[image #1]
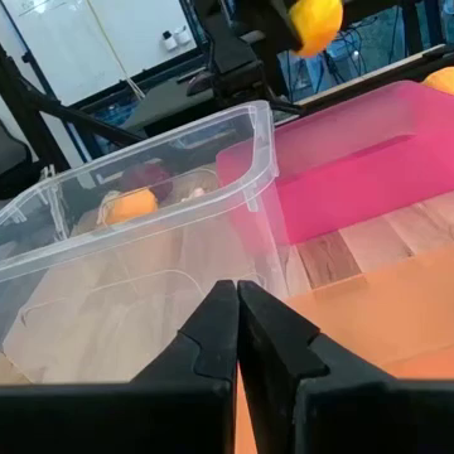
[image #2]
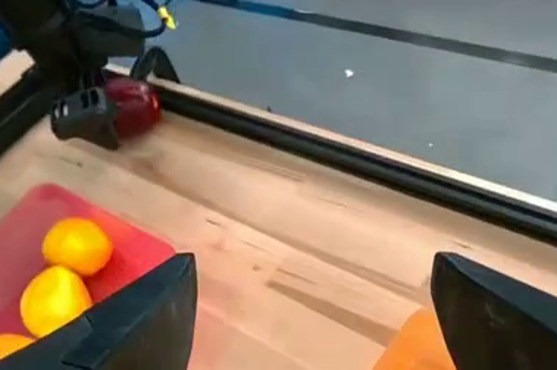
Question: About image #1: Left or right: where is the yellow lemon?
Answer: right

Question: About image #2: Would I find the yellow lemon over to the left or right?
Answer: left

